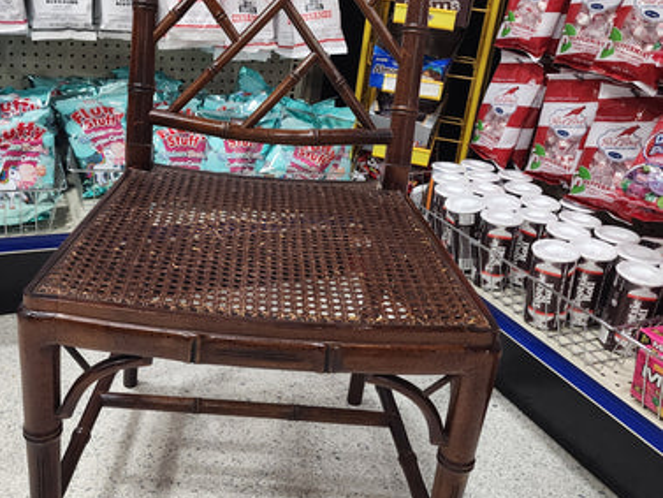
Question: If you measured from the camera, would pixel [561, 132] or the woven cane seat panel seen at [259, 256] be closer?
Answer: the woven cane seat panel seen at [259, 256]

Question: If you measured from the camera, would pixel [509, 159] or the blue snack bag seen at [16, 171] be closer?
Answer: the blue snack bag seen at [16, 171]

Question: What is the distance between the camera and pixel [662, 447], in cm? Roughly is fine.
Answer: Around 96 centimetres.

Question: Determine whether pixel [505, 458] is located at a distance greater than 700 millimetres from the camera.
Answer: yes

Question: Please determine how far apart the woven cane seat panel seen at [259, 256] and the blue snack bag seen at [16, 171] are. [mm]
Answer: roughly 674 millimetres

